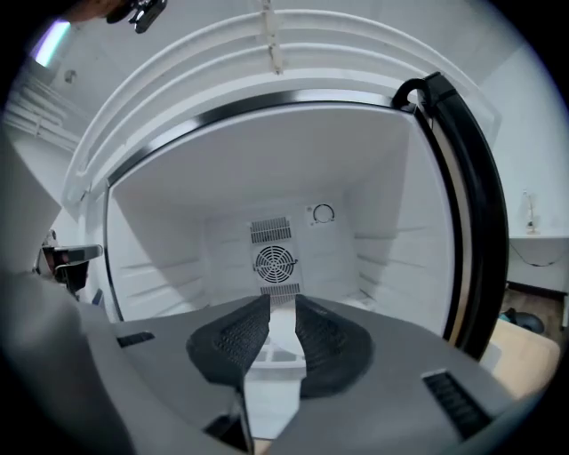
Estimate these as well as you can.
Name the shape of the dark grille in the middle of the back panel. Round
Tell me which of pixel [337, 121] and pixel [359, 148] is more distant from the lens. pixel [359, 148]
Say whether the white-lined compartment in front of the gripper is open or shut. Open
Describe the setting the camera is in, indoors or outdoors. Indoors
which of pixel [266, 251] and pixel [170, 259] does the camera see from farther away pixel [266, 251]
Going by depth from the camera, is pixel [366, 143] the nearer one relative to pixel [265, 276]? Answer yes or no. yes
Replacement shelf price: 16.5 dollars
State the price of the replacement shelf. The replacement shelf costs 16.5 dollars.
Depth to the fan at [272, 263], please. (in m) 0.281m
